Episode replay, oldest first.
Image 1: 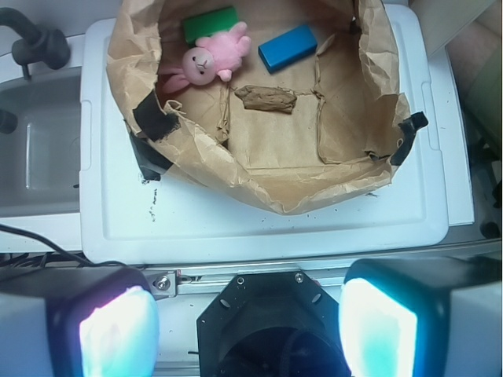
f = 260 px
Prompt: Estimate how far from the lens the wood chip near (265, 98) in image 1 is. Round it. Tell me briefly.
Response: Roughly 0.29 meters.

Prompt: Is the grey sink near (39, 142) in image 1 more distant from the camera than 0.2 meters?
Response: yes

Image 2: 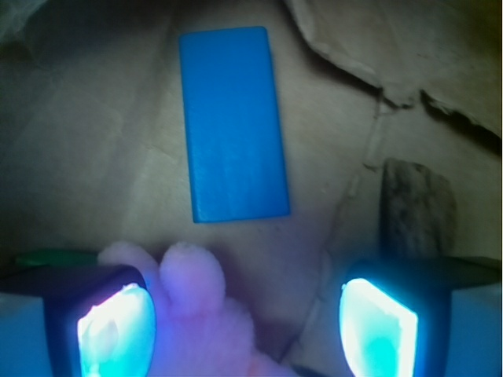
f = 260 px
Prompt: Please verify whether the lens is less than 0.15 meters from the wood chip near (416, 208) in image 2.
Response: yes

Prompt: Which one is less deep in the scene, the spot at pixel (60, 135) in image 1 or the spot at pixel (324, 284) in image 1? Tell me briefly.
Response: The spot at pixel (324, 284) in image 1 is nearer.

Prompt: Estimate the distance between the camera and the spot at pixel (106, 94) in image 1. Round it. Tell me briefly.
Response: Estimated at 0.29 meters.

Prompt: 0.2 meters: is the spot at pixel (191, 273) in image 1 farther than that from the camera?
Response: yes

